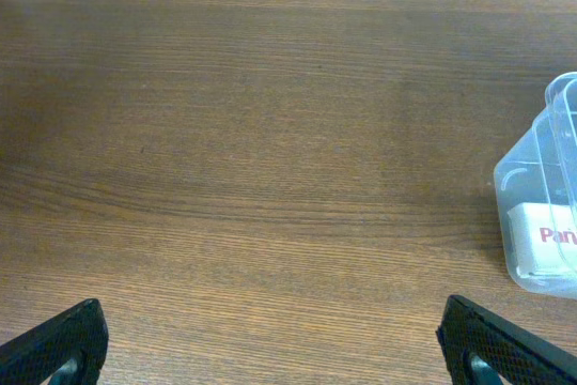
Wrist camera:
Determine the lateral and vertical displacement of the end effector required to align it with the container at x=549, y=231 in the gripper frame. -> right by 0.200 m; down by 0.063 m
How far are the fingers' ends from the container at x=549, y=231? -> 0.253 m
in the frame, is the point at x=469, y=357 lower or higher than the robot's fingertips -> lower
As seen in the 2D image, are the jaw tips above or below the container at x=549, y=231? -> below
